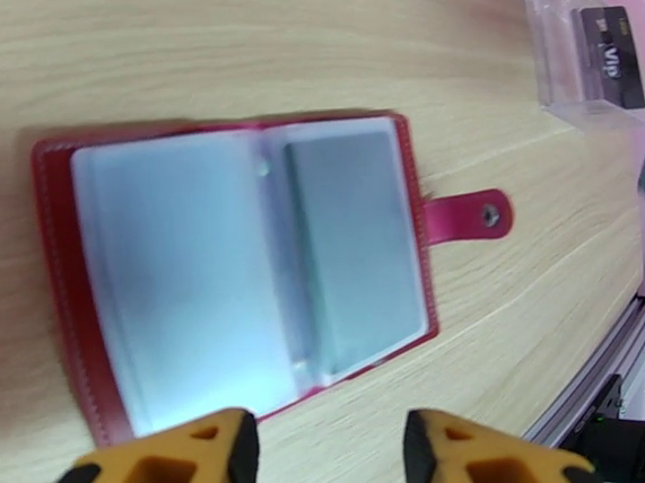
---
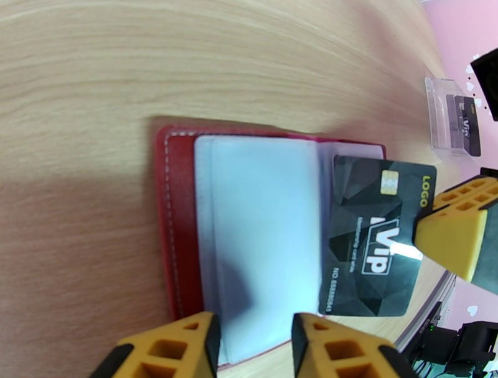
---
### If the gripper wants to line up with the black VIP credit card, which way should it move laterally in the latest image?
right

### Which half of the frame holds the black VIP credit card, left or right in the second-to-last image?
right

